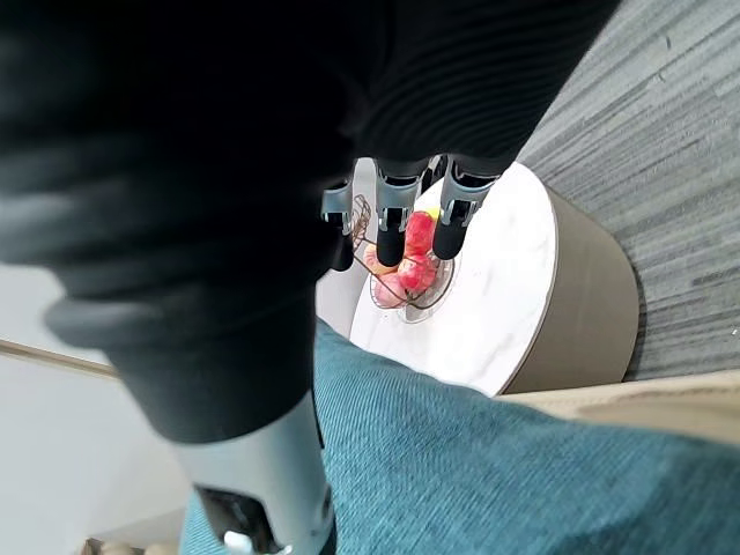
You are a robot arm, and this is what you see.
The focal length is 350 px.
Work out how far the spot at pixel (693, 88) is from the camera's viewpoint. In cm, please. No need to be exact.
~62 cm
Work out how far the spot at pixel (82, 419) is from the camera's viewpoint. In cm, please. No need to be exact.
~73 cm
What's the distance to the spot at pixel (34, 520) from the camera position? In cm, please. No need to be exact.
~64 cm
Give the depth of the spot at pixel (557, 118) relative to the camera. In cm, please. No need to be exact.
~86 cm
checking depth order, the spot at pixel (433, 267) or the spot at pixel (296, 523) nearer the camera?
the spot at pixel (296, 523)
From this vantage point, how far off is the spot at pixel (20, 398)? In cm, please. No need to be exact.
~69 cm
